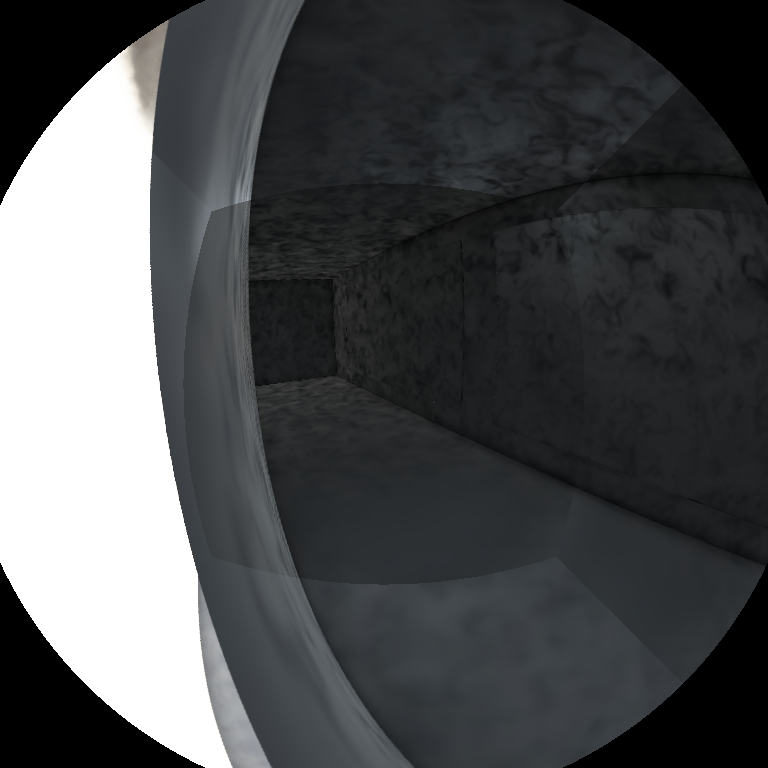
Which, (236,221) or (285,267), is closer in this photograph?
(236,221)

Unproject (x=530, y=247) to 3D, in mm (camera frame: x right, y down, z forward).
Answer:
(226, -210, 309)

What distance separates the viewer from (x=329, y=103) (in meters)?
0.127

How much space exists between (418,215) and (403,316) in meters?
0.270

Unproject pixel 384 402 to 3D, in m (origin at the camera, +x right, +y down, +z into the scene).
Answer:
(0.001, 0.055, 0.759)

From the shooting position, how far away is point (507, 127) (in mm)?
145

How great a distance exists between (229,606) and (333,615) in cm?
23.0

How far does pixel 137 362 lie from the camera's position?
0.411m

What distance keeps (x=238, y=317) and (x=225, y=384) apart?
0.095 m

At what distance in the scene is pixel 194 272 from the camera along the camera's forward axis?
2.3cm

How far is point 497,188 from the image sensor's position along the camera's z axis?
28.3 cm

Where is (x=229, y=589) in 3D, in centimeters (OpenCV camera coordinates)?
(-1.4, 1.8, 1.4)

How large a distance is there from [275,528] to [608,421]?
15.08 inches

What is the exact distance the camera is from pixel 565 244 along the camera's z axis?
25.8 centimetres

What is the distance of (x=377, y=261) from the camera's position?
71.9 cm

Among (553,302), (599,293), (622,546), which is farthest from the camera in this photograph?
(553,302)

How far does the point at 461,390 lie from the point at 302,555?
407mm

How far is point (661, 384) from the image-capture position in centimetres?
17.4

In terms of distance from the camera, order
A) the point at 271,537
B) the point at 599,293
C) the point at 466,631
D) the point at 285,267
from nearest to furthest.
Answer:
the point at 271,537, the point at 466,631, the point at 599,293, the point at 285,267

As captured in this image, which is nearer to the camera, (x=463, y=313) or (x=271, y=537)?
(x=271, y=537)

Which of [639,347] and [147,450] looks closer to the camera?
[639,347]

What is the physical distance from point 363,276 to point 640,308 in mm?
777

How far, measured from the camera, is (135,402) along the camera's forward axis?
1.264 feet
